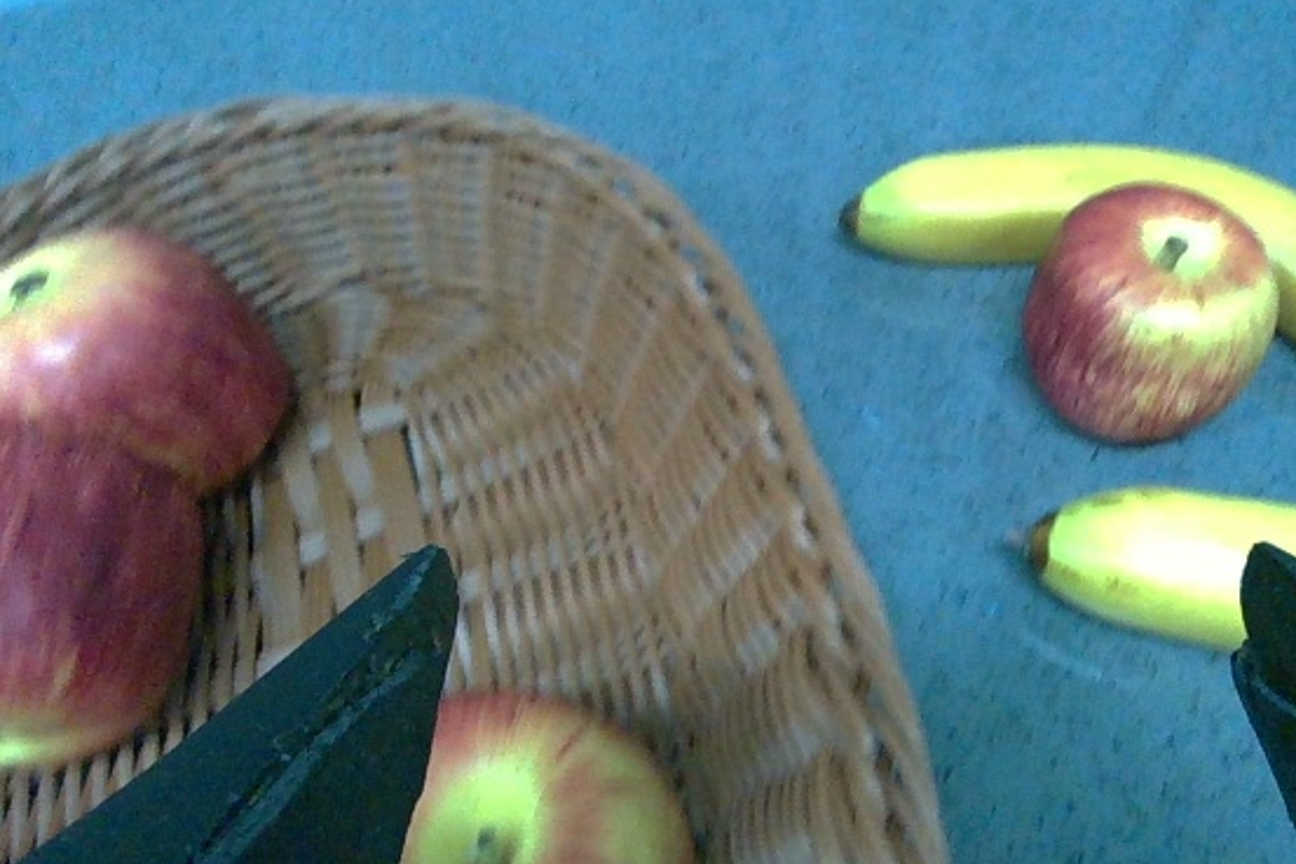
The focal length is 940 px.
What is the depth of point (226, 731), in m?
0.07
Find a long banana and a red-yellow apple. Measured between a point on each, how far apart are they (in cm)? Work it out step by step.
Long banana: at (1149, 560), depth ~ 23.1 cm
Red-yellow apple: at (1149, 321), depth ~ 24.5 cm
Offset across the image ~ 6.0 cm
Depth offset = 24.5 - 23.1 = 1.4 cm
Straight-line distance = sqrt(offset across the image**2 + depth offset**2) = sqrt(6.0**2 + 1.4**2) = 6.2 cm
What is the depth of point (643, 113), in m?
0.38
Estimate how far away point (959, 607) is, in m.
0.26
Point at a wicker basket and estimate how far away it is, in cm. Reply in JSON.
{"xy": [544, 392], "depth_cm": 28.1}
